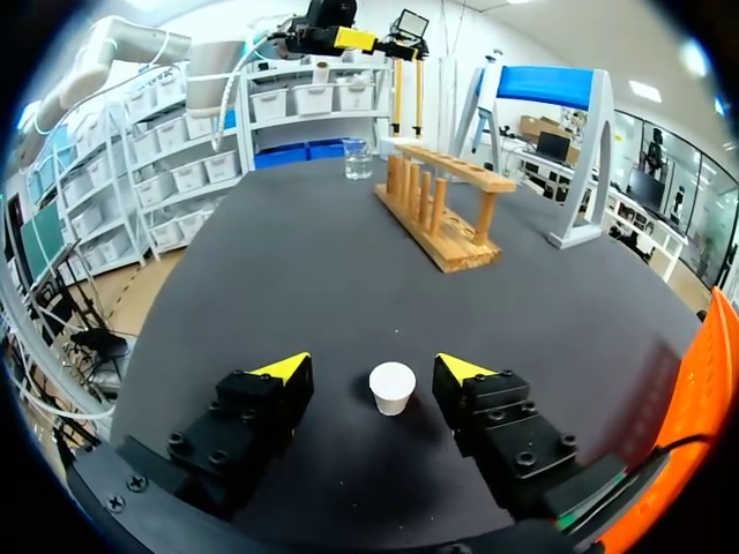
**Can you tell how far the small white stopper at <393, 386> is from the camera?**
The camera's distance to the small white stopper at <393, 386> comes out to 4.1 in.

**Can you tell how far the point at <492, 251> is from the camera?**
The camera's distance to the point at <492, 251> comes out to 8.7 in.

**Can you tell how far the point at <370, 330> is from the camera?**
The camera's distance to the point at <370, 330> comes out to 6.5 in.

**Can you tell how far the point at <321, 474> is from the camera?**
The camera's distance to the point at <321, 474> comes out to 3.3 in.

**Can you tell how far the point at <410, 169> is from the camera?**
The camera's distance to the point at <410, 169> comes out to 11.0 in.

**Can you tell how far the point at <297, 274> is from the camera?**
The camera's distance to the point at <297, 274> comes out to 8.6 in.

**Work out how far the point at <350, 427> is from the camera's viewpoint.**
The z-distance from the camera to the point at <350, 427> is 4.2 in.

